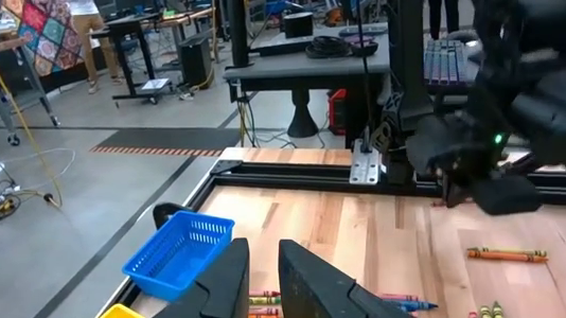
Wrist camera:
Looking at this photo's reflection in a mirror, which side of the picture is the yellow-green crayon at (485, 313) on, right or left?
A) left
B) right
A
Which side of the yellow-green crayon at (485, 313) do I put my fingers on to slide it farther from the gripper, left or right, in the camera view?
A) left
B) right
A
